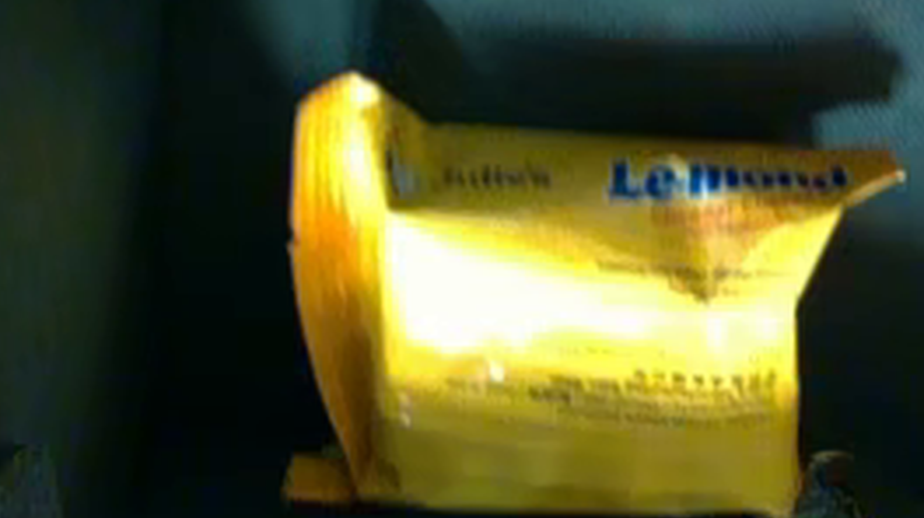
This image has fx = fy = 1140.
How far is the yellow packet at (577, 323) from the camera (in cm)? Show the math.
Real span: about 6.1 cm
Edge pixels: (295, 282), (791, 355)
Span in the image = sqrt((791 - 295)^2 + (355 - 282)^2) = 501 px
Depth = focal length * real span / span in the image = 1140 * 6.1 / 501 = 13.9 cm
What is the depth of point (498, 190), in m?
0.141
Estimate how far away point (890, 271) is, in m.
0.164
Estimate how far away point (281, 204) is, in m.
0.165
